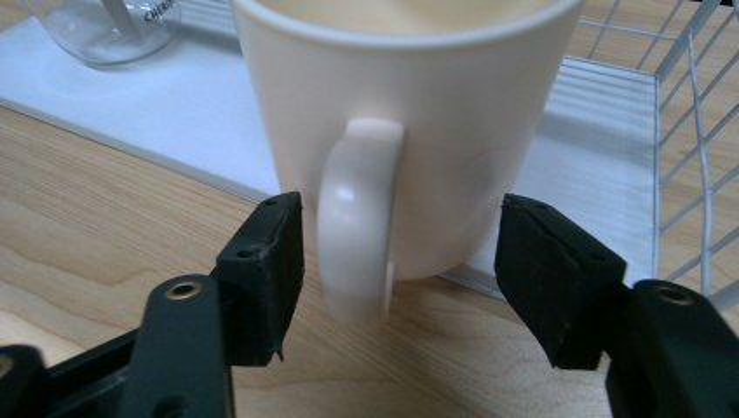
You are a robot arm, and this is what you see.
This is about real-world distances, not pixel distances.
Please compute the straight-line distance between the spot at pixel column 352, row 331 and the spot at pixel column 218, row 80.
~15.5 cm.
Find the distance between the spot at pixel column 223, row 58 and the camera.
~22.2 cm.
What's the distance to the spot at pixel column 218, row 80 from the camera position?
~20.9 cm.
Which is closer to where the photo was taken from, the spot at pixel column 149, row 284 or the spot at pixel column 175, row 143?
The spot at pixel column 149, row 284.
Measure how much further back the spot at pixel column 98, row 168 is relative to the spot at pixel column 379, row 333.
~5.5 cm.
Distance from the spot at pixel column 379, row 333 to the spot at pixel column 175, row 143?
~13.0 cm.
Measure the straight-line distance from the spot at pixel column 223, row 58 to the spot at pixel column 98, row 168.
~9.1 cm.
